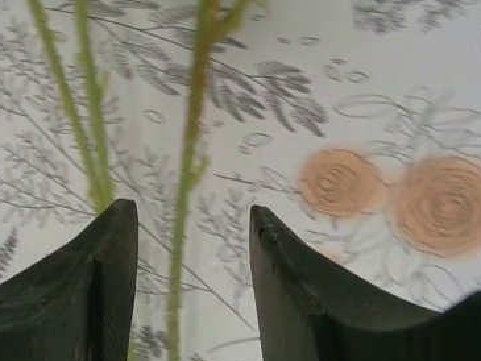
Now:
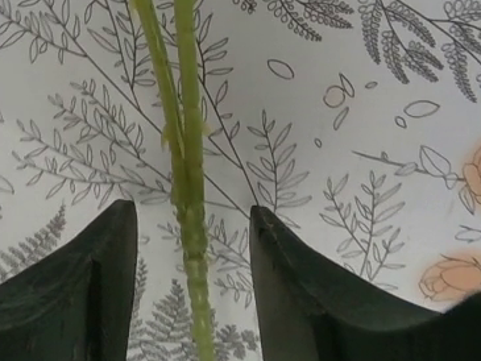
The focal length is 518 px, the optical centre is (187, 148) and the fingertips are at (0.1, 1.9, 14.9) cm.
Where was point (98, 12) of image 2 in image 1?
[31, 85]
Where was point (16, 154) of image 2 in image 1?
out of view
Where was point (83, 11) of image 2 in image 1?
[22, 85]
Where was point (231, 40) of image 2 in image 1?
[119, 98]
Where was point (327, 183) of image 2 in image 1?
[200, 200]
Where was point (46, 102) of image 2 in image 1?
[0, 148]
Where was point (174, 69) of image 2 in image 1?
[83, 120]
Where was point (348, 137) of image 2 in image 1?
[209, 164]
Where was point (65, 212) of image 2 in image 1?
[16, 233]
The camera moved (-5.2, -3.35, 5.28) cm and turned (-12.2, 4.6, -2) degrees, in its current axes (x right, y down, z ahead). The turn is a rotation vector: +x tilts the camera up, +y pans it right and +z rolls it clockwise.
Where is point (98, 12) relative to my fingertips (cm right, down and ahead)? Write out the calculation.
Same point in image 1: (31, 85)
Lens distortion: small
Corrected for the turn = (31, 85) rotated by (12.2, -4.6, 2) degrees = (-21, -42)
Shift in x = -21 - 98 = -119 px
Pixels from centre = -21 - 187 = -208 px
Depth = (focal length × move right - pixels from centre × move ahead) / shift = (518 × (-5.2) - (-208) × 5.28) / (-119) = (-2693.6 - (-1098.24)) / (-119) = -1595.36 / (-119) = 13.4 cm
Right of the camera = (x - centre x) × depth / focal length = (98 - 187) × 13.4 / 518 = -2.3 cm
Down from the camera = (y - centre y) × depth / focal length = (12 - 148) × 13.4 / 518 = -3.5 cm
Offset = (right, down, depth) - fingertips = (-2.3, -3.5, 13.4) - (0.1, 1.9, 14.9) = (-2.4, -5.4, -1.5) cm
Would the fingertips close on that exact spot? no
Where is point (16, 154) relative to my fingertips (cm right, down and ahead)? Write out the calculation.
Same point in image 1: out of view, so can't triangulate
Depth by eye ≈ 15.5 cm
Right of the camera = (x - centre x) × depth / focal length = (16 - 187) × 15.5 / 518 = -5.1 cm
Down from the camera = (y - centre y) × depth / focal length = (154 - 148) × 15.5 / 518 = 0.2 cm
Offset = (right, down, depth) - fingertips = (-5.1, 0.2, 15.5) - (0.1, 1.9, 14.9) = (-5.2, -1.7, 0.6) cm
Would the fingertips close on that exact spot? no
